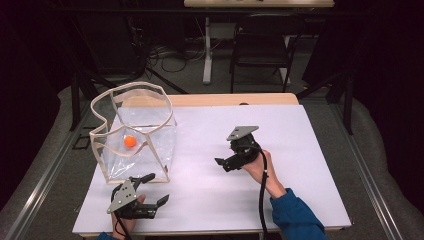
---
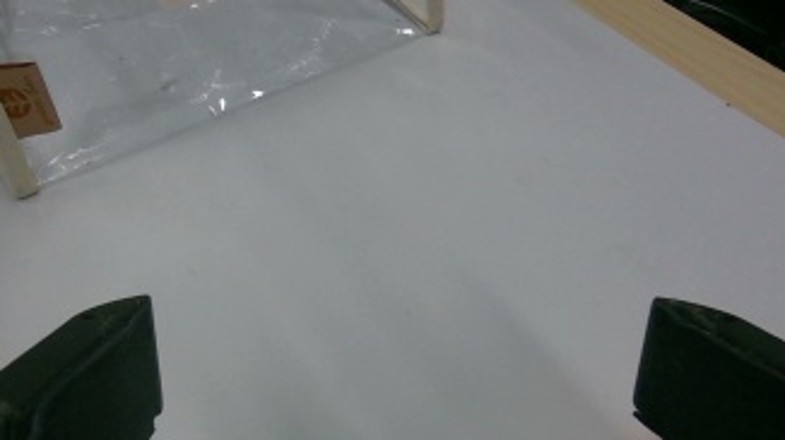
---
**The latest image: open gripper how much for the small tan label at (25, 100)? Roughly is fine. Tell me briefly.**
roughly 0.02 m

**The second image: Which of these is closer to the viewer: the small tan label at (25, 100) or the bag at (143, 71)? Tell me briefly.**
The small tan label.

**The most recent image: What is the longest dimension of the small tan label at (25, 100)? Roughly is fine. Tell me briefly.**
Roughly 0.03 m.

